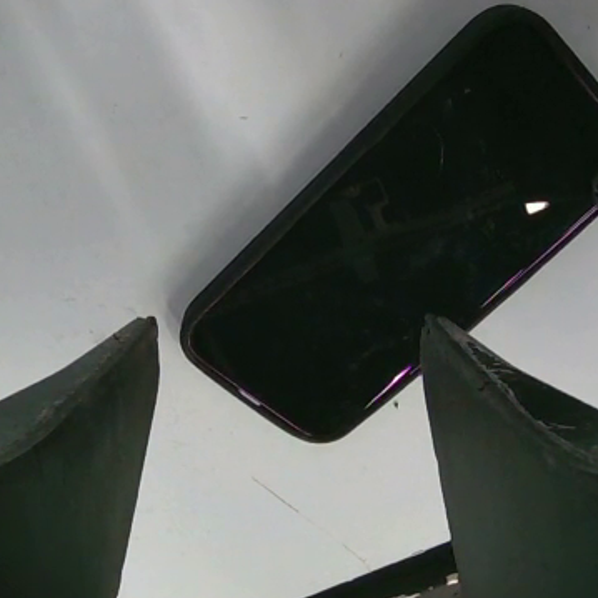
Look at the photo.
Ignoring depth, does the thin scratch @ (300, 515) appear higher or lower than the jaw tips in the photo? Lower.
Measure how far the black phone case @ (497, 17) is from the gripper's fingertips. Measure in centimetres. 10.7
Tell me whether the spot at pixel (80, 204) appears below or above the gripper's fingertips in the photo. Above.
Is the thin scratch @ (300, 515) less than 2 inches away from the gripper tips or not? No.
